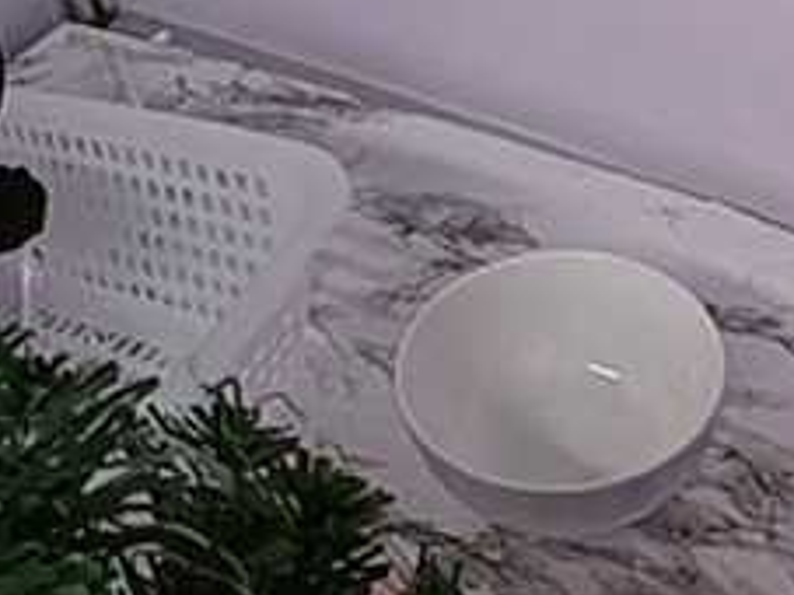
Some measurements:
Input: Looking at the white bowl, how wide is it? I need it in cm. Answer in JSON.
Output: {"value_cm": 11.6}
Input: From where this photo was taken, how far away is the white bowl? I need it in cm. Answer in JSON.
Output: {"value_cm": 46.6}
